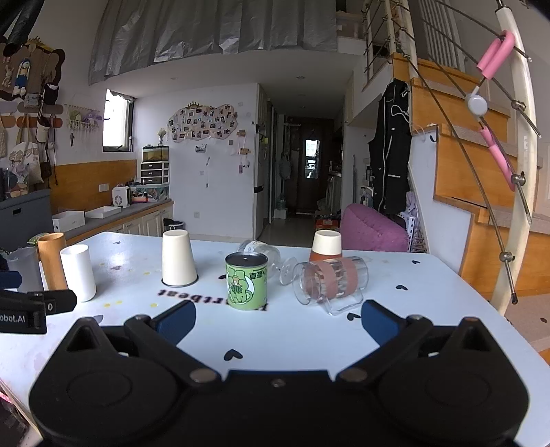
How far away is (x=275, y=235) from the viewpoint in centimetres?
345.5

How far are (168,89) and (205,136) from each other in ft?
2.702

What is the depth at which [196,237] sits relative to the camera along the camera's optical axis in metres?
3.118

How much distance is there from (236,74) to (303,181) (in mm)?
2650

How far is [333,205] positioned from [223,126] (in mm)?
1937

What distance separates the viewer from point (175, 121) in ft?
9.033

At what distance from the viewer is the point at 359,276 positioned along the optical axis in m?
0.449

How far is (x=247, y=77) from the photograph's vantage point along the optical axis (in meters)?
2.353

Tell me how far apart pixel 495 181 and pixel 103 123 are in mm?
3322

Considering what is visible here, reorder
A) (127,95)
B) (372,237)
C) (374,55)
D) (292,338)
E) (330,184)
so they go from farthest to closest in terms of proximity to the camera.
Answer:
1. (330,184)
2. (127,95)
3. (374,55)
4. (372,237)
5. (292,338)

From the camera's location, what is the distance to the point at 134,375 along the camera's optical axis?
0.159ft

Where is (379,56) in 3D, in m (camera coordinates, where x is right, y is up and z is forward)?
(0.720, 1.330, 1.418)

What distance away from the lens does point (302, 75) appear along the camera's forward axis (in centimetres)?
223.9

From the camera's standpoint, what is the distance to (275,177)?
4208mm

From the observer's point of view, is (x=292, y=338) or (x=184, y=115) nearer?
(x=292, y=338)

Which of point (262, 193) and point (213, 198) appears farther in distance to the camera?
point (262, 193)

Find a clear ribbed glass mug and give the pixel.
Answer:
[330,280]

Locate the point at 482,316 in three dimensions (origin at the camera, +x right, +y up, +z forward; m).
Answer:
(0.396, -0.153, 0.369)
